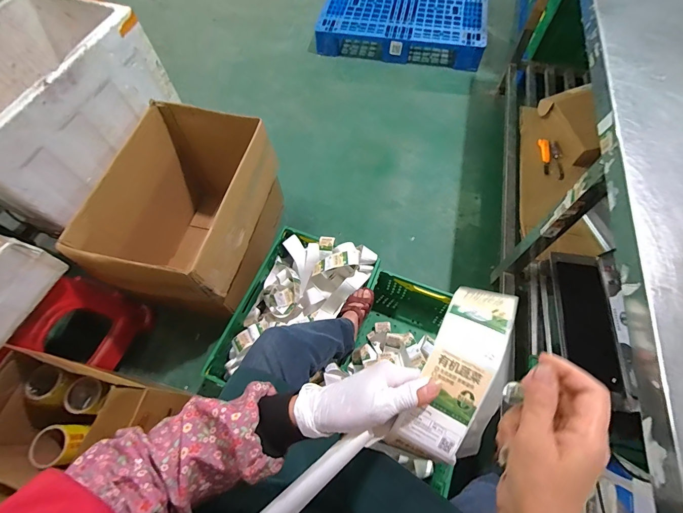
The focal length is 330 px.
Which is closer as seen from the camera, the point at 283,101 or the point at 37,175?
the point at 37,175

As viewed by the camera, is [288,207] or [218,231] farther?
[288,207]

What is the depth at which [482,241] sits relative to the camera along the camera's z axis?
4.890ft

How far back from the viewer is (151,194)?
3.931ft

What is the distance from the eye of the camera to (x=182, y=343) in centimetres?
129.5

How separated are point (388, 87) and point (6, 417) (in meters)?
2.06

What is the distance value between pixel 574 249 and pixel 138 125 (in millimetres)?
1550

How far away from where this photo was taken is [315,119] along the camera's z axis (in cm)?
173.3

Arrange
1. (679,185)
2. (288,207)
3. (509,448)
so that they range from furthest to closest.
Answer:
(288,207) > (679,185) > (509,448)

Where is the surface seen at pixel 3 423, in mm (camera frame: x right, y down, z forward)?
(-847, 418, 827)

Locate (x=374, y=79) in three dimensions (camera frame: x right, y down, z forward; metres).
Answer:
(0.192, -1.031, 1.917)

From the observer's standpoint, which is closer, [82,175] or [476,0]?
[82,175]

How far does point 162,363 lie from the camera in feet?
4.15

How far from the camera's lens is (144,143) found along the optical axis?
111.5 cm

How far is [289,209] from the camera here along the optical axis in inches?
60.67

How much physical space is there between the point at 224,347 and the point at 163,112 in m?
0.85

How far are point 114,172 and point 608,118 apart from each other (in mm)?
1325

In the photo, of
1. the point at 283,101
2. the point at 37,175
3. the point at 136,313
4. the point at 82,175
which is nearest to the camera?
the point at 37,175

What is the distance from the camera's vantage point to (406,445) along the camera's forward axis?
0.32 meters

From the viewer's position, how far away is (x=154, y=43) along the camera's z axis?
1.90 m

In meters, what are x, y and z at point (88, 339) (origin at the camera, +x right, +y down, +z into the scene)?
(-1.118, 0.366, 1.459)

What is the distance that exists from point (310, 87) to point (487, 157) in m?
1.05

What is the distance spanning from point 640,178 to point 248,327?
109.1 centimetres
